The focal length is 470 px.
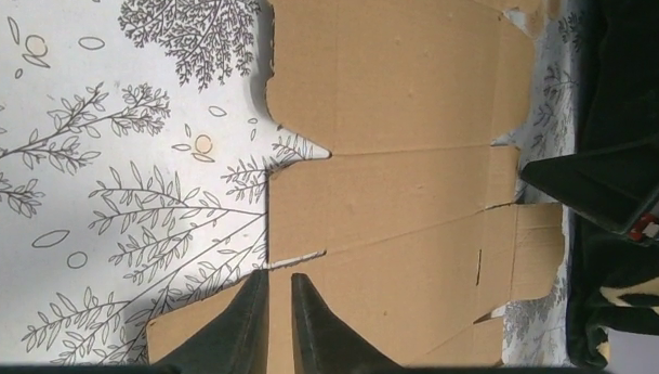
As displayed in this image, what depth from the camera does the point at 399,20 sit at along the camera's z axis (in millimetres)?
257

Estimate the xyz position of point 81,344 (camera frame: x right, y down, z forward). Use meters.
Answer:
(-0.085, 0.054, 0.149)

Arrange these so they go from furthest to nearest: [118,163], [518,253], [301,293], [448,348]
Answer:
[518,253]
[448,348]
[118,163]
[301,293]

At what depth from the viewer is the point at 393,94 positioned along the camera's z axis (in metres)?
0.26

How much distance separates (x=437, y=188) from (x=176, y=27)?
0.20 metres

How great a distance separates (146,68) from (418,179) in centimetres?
18.0

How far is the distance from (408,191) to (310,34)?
116mm

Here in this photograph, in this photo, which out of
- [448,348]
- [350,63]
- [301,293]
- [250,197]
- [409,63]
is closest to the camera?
[301,293]

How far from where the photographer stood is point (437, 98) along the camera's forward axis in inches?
11.63

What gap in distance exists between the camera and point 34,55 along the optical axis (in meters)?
0.13

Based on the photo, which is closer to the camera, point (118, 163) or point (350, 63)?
point (118, 163)

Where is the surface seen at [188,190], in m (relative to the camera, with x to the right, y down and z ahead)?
(-0.054, 0.001, 0.174)

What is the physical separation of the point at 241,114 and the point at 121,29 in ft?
0.18

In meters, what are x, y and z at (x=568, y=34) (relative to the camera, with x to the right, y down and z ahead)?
(0.215, -0.137, 0.449)

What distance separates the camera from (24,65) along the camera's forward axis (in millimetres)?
130

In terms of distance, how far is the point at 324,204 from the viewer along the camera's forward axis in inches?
9.07

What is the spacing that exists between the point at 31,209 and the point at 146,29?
0.07m

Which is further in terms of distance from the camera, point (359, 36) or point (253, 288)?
point (359, 36)

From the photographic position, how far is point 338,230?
24.1 centimetres

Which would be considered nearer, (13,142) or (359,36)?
(13,142)

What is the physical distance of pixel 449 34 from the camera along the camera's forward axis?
0.30 metres

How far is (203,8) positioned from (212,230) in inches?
3.30

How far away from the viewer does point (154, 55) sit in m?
0.16
